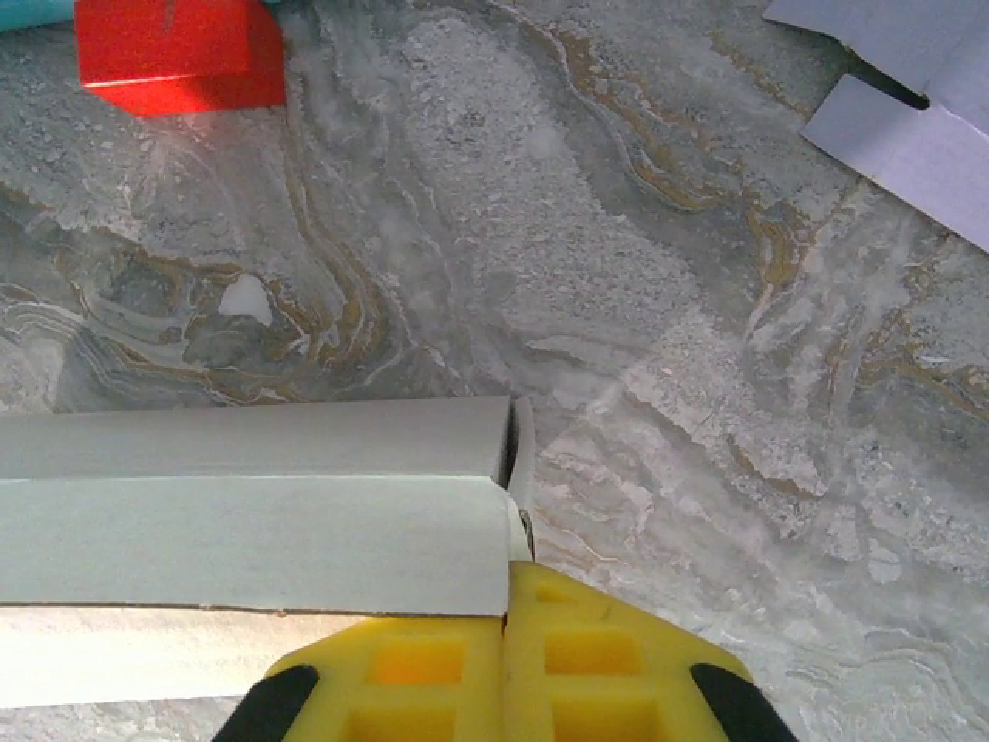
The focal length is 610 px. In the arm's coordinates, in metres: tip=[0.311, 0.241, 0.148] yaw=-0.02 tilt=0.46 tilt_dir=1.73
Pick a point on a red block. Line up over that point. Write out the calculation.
Red block: at (159, 57)
Spot straight below the gripper: (533, 468)
Error right in the picture ~ -0.121 m
Error up in the picture ~ 0.144 m
Picture right, in the arm's axes = (cos(yaw), sin(yaw)) = (cos(-0.02), sin(-0.02)) = (1.000, -0.020)
Picture up, in the arm's axes = (-sin(yaw), cos(yaw)) = (0.020, 1.000)
Move = error right * picture right + error up * picture up = -0.121 * (1.000, -0.020) + 0.144 * (0.020, 1.000) = (-0.118, 0.146) m
Goal = tip + move = (0.311, 0.241) + (-0.118, 0.146) = (0.193, 0.387) m
Length of the move = sqrt((-0.118)**2 + 0.146**2) = 0.188 m
Lined up before moving (within 0.02 m)? 0.188 >= 0.02, so no
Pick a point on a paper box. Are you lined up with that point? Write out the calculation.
Paper box: at (183, 547)
Spot straight below the gripper: (533, 468)
Error right in the picture ~ -0.044 m
Error up in the picture ~ 0.011 m (measured parallel to the ground, though from here the point appears below the landing spot)
Picture right, in the arm's axes = (cos(yaw), sin(yaw)) = (cos(-0.02), sin(-0.02)) = (1.000, -0.020)
Picture up, in the arm's axes = (-sin(yaw), cos(yaw)) = (0.020, 1.000)
Move = error right * picture right + error up * picture up = -0.044 * (1.000, -0.020) + 0.011 * (0.020, 1.000) = (-0.044, 0.012) m
Goal = tip + move = (0.311, 0.241) + (-0.044, 0.012) = (0.267, 0.253) m
Length of the move = sqrt((-0.044)**2 + 0.012**2) = 0.046 m
Lined up (within 0.02 m)? 0.046 >= 0.02, so no
